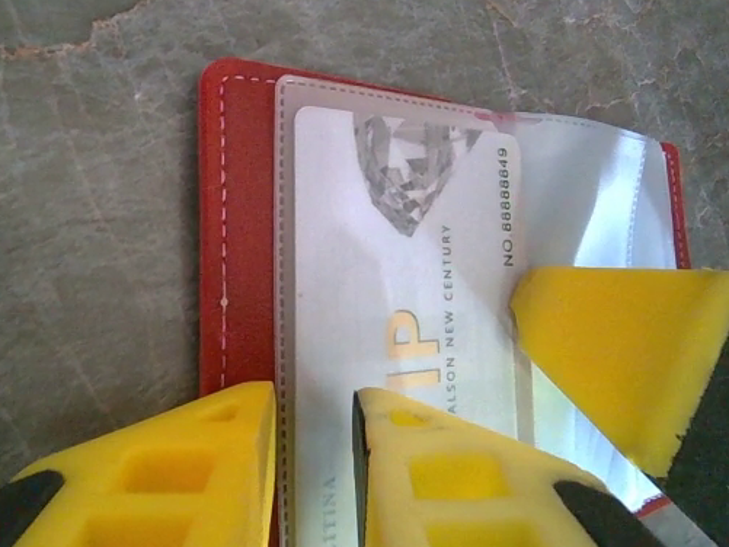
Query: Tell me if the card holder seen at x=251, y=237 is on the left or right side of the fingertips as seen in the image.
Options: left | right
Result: left
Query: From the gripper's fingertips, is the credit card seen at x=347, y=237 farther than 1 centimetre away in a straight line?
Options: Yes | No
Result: Yes
